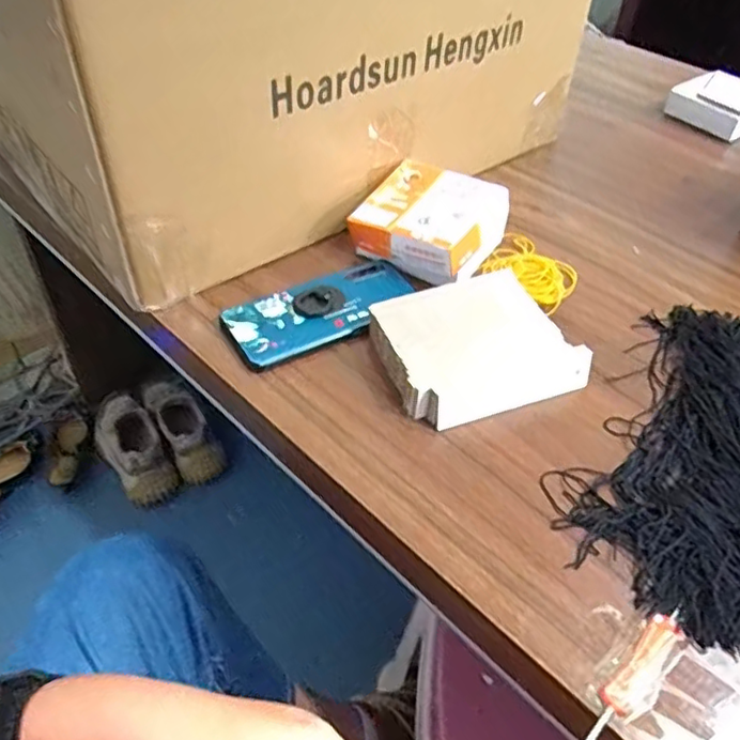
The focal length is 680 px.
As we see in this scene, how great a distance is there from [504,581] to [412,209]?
32.7 cm

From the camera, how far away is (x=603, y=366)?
20.93 inches

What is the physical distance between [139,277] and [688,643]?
17.68 inches

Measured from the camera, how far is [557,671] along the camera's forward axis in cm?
37.1

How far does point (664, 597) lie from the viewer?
397 millimetres

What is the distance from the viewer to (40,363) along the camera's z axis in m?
1.382

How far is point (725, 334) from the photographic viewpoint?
551mm

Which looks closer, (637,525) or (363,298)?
(637,525)

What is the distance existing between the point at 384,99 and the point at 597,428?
0.326 m

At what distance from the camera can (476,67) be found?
634 mm

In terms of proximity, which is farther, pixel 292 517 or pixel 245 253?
pixel 292 517

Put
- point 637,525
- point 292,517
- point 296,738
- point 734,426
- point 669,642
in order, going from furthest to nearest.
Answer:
point 292,517
point 734,426
point 637,525
point 669,642
point 296,738

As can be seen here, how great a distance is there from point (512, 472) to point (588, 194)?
0.405 m

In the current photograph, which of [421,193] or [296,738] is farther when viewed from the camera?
[421,193]

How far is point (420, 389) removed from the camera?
472 millimetres

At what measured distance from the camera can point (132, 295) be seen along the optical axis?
0.538 metres

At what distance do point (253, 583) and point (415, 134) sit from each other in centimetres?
91.6

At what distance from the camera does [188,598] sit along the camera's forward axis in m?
0.569

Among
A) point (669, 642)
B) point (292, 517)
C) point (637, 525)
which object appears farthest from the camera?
point (292, 517)

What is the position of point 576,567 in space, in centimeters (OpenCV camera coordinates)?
(12.6, 12.0, 41.4)

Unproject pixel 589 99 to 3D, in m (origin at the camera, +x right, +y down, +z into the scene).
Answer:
(0.281, -0.346, 0.869)

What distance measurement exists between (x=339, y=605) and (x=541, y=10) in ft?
3.258

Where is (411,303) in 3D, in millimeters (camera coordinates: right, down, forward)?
(32, -52, 529)
